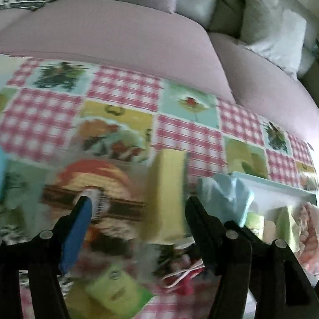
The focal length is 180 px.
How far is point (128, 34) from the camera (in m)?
0.40
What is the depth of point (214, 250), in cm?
6.9
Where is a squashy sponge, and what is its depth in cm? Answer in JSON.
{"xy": [167, 198], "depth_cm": 15.4}
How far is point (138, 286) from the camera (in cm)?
15.4
